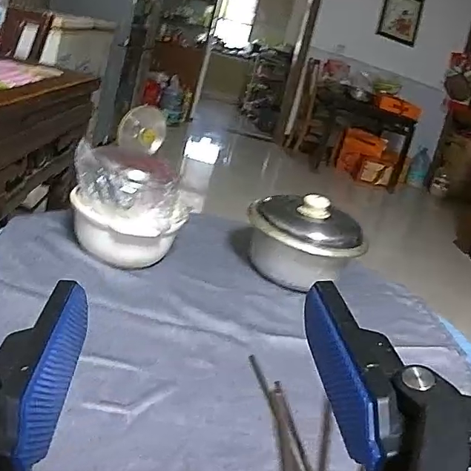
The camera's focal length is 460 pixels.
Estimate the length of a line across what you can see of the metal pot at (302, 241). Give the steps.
Actual size ≈ 19.9 cm
Opposite edges: (250, 244), (364, 239)
Size in pixels = √((364 - 250)² + (244 - 239)²) = 114 px
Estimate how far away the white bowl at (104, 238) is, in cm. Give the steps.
Actual size ≈ 15.5 cm
Opposite edges: (73, 221), (171, 245)
Size in pixels = √((171 - 73)² + (245 - 221)²) = 101 px
Distance = focal length · actual size / size in pixels = 460 · 15.5 / 101 = 70.6 cm
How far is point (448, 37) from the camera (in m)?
4.478
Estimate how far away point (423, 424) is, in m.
0.062
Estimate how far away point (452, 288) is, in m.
2.338
